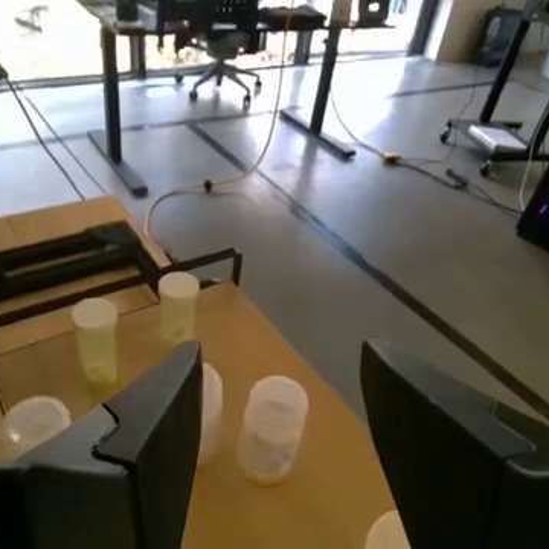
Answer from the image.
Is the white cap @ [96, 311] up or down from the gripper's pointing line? down
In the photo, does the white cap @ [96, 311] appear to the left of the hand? Yes
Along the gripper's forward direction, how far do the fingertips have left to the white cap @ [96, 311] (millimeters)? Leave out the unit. 176
